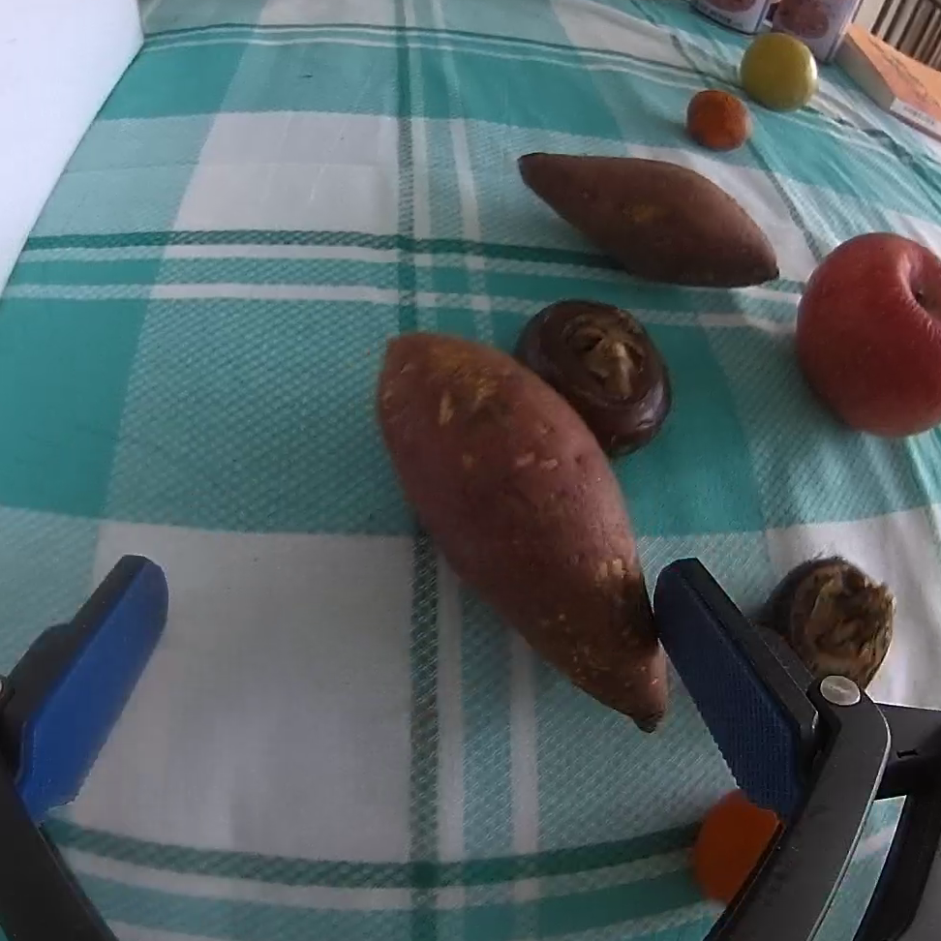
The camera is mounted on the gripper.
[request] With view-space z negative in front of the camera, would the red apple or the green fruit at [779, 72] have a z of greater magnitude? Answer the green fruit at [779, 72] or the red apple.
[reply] The green fruit
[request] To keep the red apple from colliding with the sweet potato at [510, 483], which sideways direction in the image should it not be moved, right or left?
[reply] Left
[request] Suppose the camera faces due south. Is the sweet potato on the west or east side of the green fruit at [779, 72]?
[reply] East
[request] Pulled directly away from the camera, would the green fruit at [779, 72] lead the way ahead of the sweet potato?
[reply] Yes
